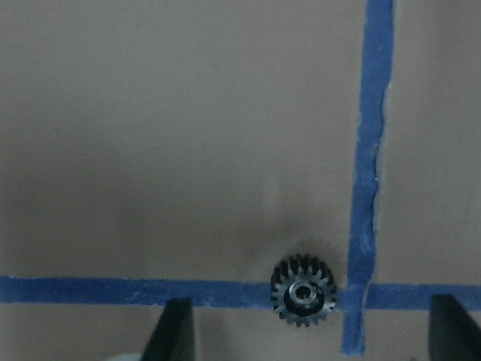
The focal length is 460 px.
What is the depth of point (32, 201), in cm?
15.6
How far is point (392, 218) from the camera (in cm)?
15.9
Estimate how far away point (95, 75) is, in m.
0.148
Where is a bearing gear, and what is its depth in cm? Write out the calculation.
Position in the image: (303, 286)
Endpoints: (303, 256), (303, 323)
Size in pixels = 323 - 256 = 67 px
True size ≈ 2.2 cm
Distance = focal length · true size / size in pixels = 460 · 2.2 / 67 = 15.1 cm
